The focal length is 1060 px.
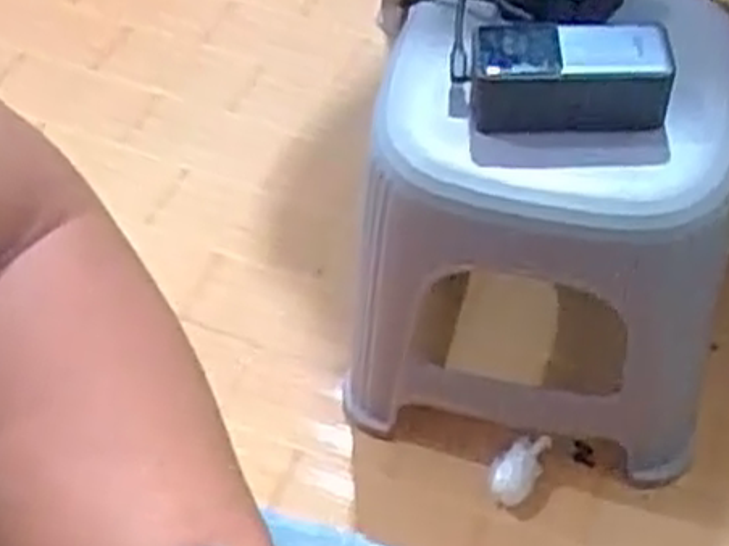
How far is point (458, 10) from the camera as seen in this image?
87.7cm

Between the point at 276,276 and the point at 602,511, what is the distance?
1.358ft

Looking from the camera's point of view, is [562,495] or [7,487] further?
[562,495]

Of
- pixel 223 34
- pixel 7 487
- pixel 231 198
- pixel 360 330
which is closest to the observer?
pixel 7 487

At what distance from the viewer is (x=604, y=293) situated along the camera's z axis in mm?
753

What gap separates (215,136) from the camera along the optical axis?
4.226 feet

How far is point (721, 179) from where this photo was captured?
27.28 inches

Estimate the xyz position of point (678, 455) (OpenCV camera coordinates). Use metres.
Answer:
(0.260, 0.151, 0.848)

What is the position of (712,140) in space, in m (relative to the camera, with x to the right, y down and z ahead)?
(0.239, -0.092, 0.710)

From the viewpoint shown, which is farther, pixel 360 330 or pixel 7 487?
pixel 360 330

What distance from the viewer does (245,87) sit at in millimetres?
1336

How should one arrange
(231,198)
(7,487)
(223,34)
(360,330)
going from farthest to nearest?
(223,34) → (231,198) → (360,330) → (7,487)

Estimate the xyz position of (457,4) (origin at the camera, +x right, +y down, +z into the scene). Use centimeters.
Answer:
(7.7, -22.1, 87.9)

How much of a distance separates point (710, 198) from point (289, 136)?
67.4cm

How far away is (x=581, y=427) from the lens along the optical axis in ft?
2.793

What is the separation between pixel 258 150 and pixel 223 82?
0.111 m

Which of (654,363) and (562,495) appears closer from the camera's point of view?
(654,363)

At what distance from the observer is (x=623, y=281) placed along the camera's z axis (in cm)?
74.4

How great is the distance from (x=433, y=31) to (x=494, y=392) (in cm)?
30.1

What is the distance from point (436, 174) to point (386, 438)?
30.2cm

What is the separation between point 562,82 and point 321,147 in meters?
0.515

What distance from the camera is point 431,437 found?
0.914 m

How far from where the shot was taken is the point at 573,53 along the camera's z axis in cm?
71.1
